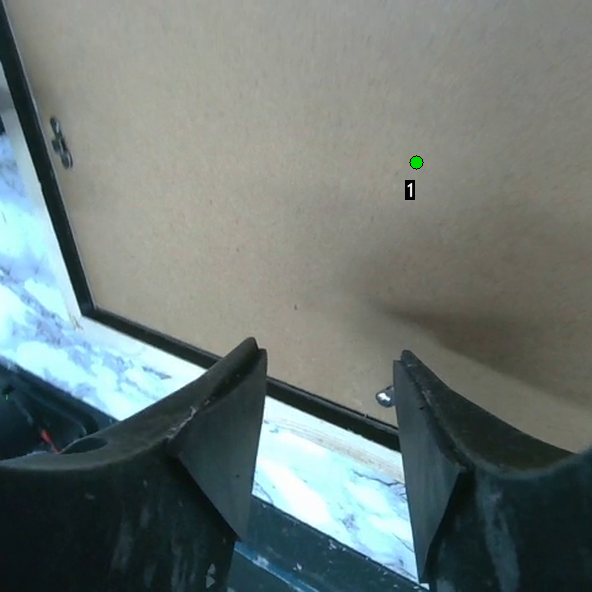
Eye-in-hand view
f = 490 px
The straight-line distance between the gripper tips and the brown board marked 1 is 0.07 m.
